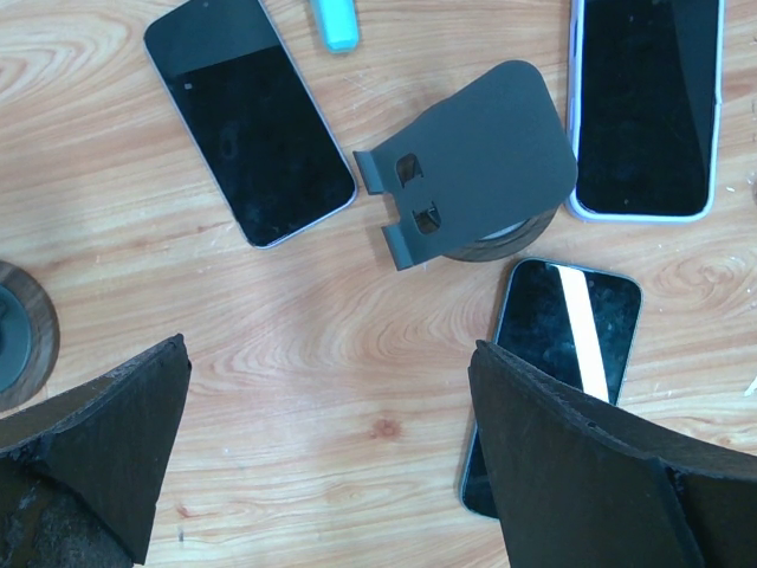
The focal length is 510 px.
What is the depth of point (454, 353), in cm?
29.0
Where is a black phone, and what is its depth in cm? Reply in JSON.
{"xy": [250, 118], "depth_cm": 28.9}
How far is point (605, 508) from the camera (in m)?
0.078
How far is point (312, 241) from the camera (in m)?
0.295
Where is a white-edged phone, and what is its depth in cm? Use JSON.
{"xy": [647, 107], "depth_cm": 27.0}
